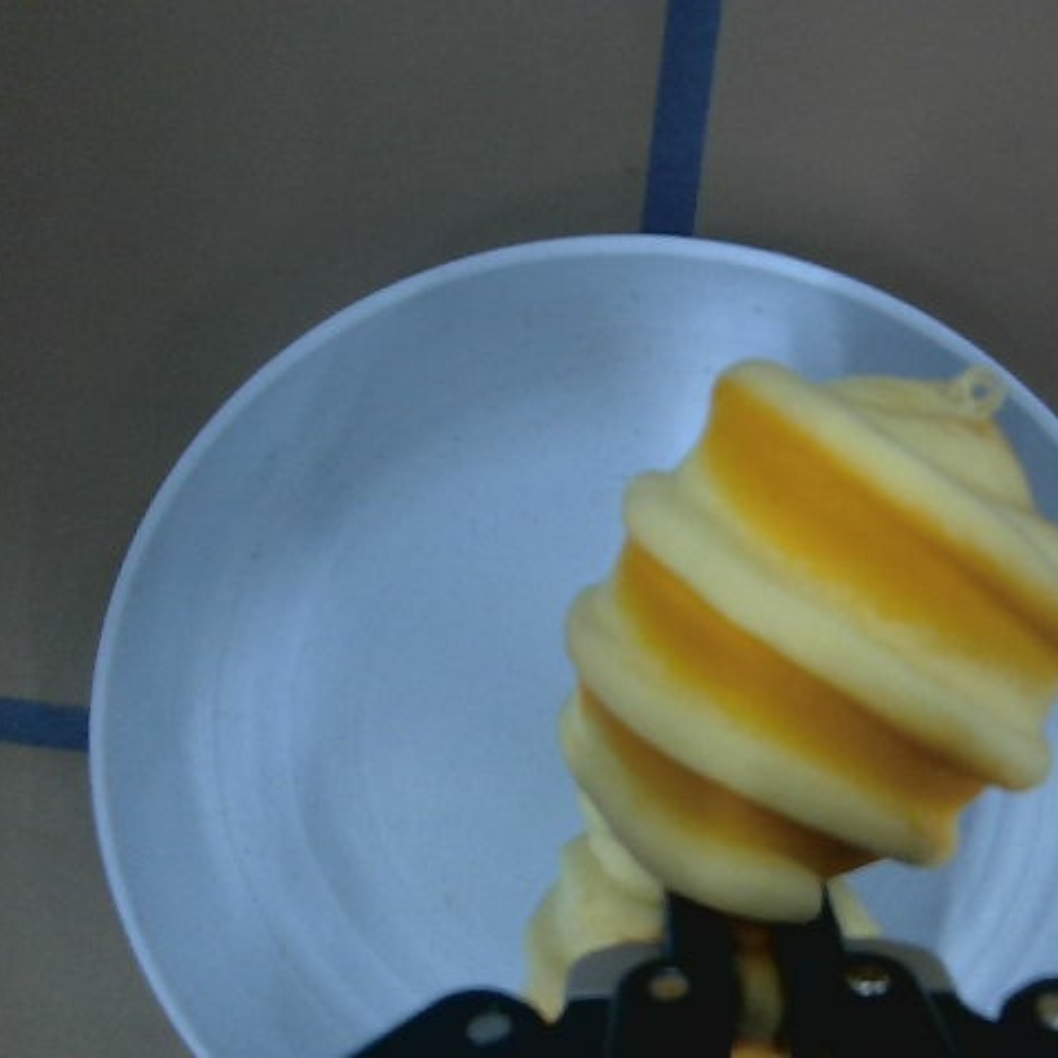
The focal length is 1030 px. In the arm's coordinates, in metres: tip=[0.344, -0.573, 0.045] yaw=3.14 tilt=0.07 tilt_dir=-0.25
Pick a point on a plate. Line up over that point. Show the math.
Plate: at (336, 810)
Going straight down, the gripper lands at: (737, 786)
Offset right in the picture ≈ -0.083 m
Offset up in the picture ≈ -0.003 m
Picture right, in the arm's axes = (cos(yaw), sin(yaw)) = (cos(3.14), sin(3.14)) = (-1.000, 0.002)
Picture up, in the arm's axes = (-sin(yaw), cos(yaw)) = (-0.002, -1.000)
Move = offset right × picture right + offset up × picture up = -0.083 × (-1.000, 0.002) + (-0.003) × (-0.002, -1.000) = (0.083, 0.003) m
Goal = tip + move = (0.344, -0.573) + (0.083, 0.003) = (0.427, -0.570) m
Distance to move = √(0.083² + 0.003²) = 0.083 m
Lined up already (within 0.02 m)? 0.083 ≥ 0.02, so no
